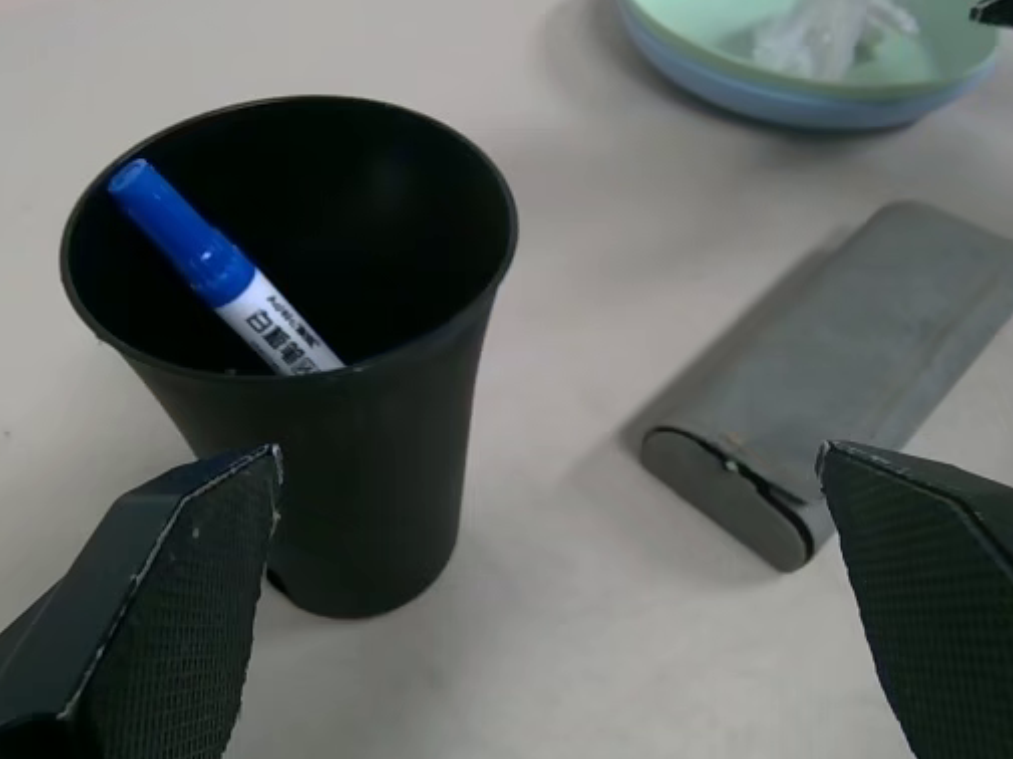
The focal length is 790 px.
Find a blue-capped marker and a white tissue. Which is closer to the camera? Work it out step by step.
Blue-capped marker: pixel (207, 260), depth ≈ 16.4 cm
White tissue: pixel (845, 7), depth ≈ 38.3 cm
Comparison: 16.4 < 38.3
Answer: blue-capped marker
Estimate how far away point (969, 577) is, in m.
0.072
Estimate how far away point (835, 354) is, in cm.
25.5
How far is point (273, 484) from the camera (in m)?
0.104
